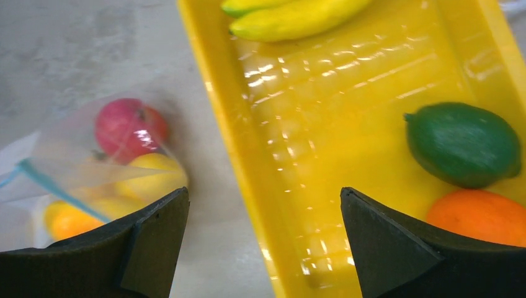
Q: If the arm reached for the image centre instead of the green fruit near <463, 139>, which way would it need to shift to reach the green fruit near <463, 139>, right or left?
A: Right
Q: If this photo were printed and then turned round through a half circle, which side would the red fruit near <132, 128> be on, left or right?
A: Right
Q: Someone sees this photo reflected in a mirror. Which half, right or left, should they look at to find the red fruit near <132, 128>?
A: Right
